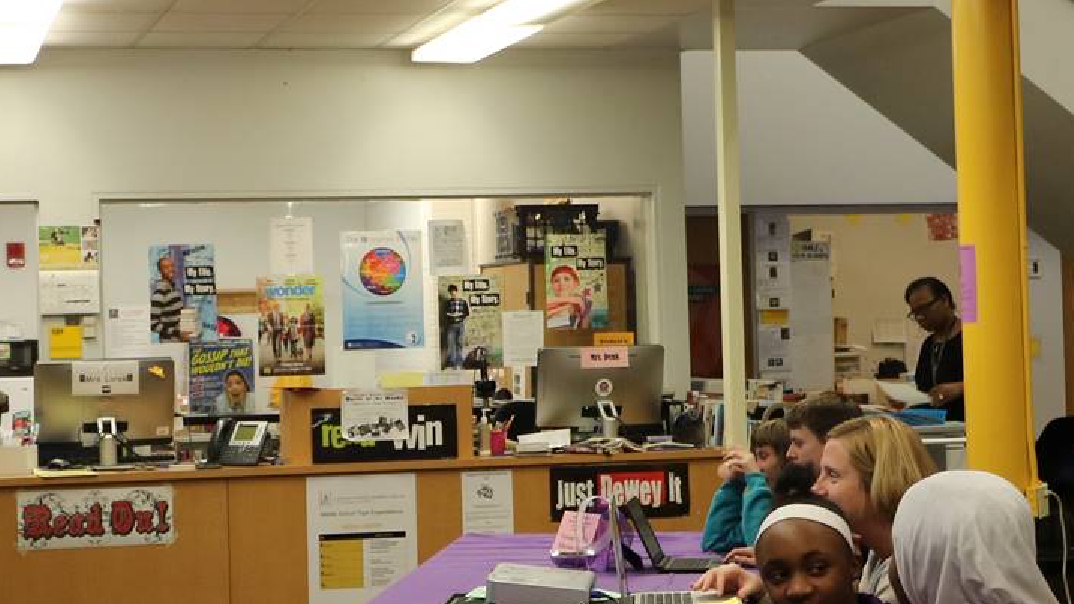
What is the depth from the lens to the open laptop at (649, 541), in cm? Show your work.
Edge pixels: (615, 506), (710, 569)
Actual size across the line of sight: about 31.8 cm
Size in the image = sqrt((710 - 615)^2 + (569 - 506)^2) = 114 px
Focal length: about 1930 px
Distance = focal length * actual size / size in the image = 1930 * 31.8 / 114 = 538.4 cm
